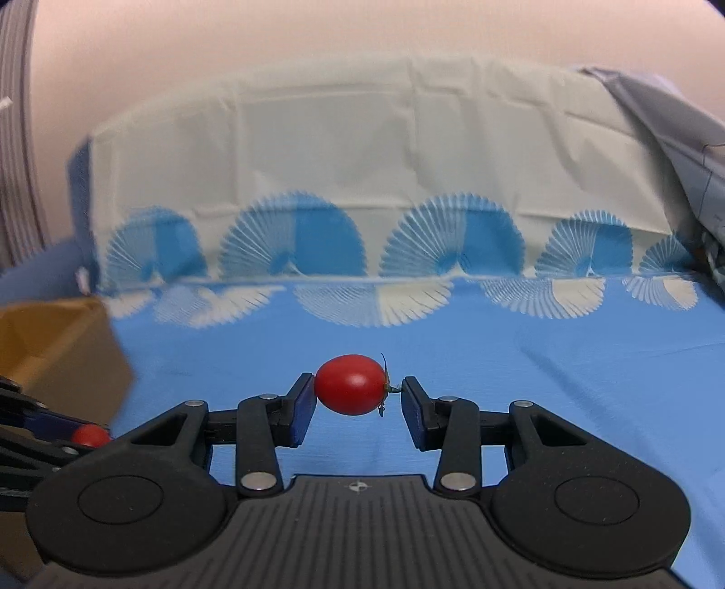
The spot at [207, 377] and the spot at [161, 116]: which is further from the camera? spot at [161, 116]
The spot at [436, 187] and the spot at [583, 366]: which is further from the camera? spot at [436, 187]
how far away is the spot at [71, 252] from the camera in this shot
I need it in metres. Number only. 0.553
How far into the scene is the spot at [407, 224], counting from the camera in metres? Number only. 0.580
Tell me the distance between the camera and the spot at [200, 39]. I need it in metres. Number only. 0.562
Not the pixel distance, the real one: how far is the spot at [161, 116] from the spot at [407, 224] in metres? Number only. 0.549
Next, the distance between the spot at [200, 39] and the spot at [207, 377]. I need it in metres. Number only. 0.775
